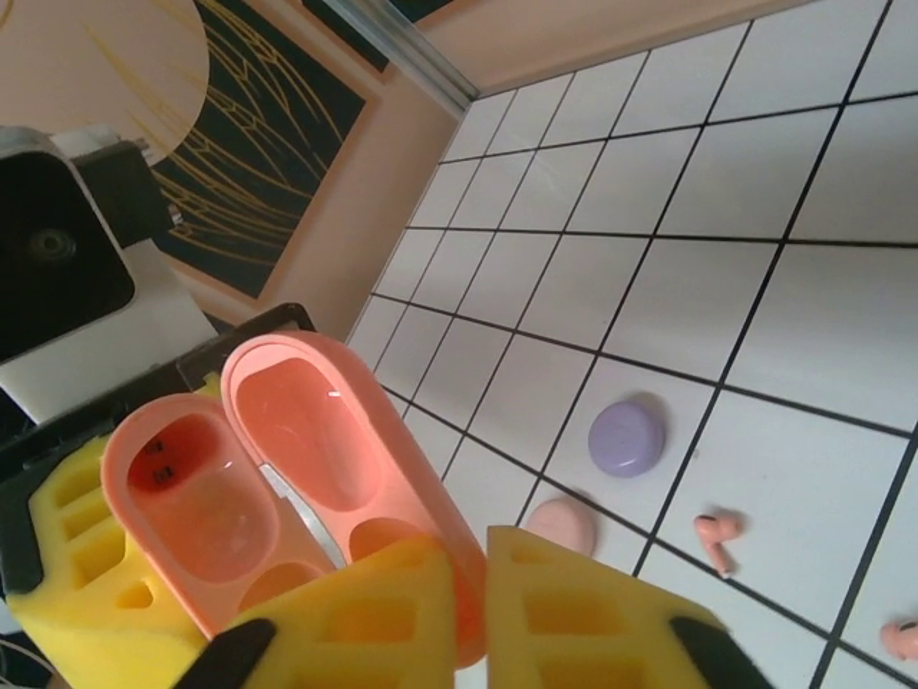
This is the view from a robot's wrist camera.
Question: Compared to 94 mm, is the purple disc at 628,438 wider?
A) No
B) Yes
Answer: A

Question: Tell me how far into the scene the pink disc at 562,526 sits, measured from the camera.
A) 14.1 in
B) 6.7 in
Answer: A

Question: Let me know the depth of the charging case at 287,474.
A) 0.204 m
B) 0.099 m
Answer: B

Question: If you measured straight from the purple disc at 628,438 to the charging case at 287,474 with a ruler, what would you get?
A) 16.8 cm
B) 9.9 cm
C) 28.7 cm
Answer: C

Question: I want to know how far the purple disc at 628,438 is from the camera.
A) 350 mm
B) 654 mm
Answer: A

